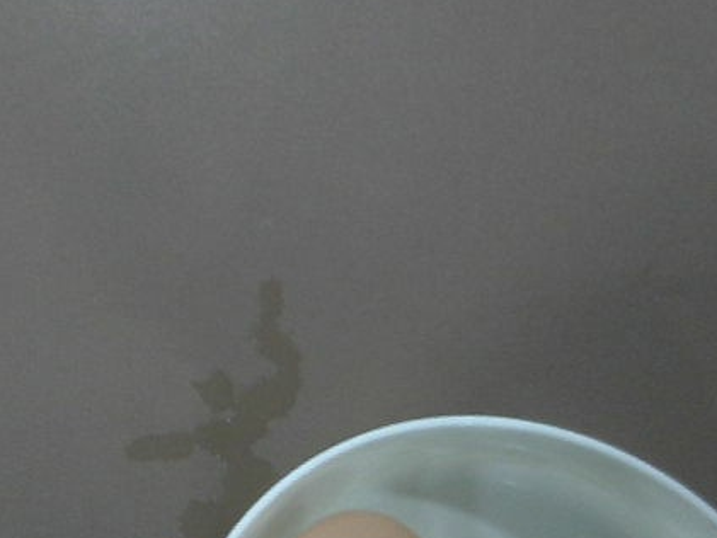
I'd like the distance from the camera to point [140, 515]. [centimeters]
20.2 centimetres

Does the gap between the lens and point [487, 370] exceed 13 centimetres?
Yes

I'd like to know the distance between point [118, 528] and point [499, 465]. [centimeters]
9.9 centimetres

